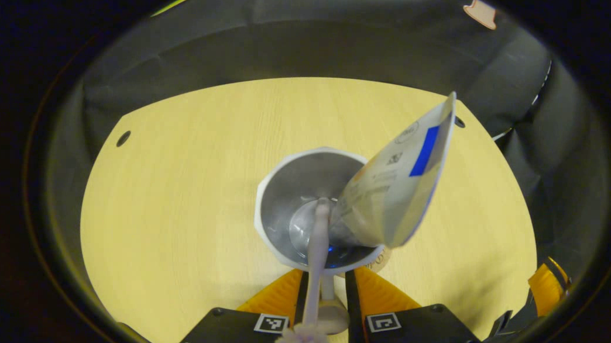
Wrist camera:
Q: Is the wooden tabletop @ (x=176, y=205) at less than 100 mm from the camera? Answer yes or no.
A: No.
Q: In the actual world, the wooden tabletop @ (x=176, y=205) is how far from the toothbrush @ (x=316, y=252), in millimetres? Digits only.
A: 253
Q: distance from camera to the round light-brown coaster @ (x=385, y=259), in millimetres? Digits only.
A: 201
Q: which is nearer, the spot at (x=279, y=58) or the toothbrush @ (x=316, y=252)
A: toothbrush @ (x=316, y=252)
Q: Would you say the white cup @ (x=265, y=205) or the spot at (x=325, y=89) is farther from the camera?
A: spot at (x=325, y=89)
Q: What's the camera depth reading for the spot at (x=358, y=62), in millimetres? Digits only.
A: 393
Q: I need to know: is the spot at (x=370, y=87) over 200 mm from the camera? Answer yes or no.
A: Yes.
